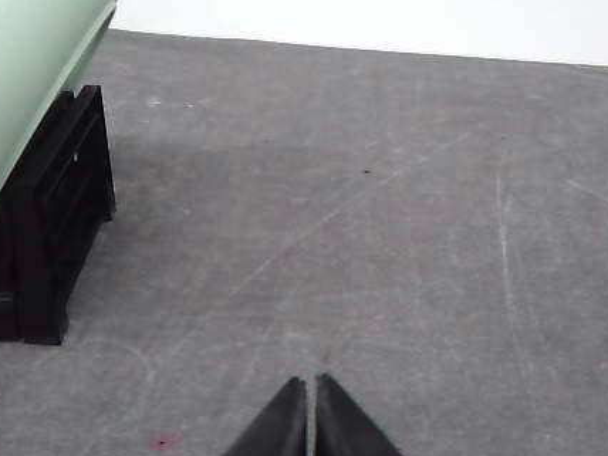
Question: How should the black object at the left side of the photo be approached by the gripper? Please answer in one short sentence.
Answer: It should be approached slowly, taking care not to strike the pale green object above it.

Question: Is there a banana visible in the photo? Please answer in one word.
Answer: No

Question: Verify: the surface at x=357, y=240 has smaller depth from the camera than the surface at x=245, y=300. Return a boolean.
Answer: false

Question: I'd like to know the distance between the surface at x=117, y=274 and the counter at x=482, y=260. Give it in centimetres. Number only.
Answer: 20.3

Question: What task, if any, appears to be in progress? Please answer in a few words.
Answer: No clear task; the gripper appears empty.

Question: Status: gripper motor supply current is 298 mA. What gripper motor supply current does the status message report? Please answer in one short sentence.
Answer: The reported gripper motor supply current is 298 mA.

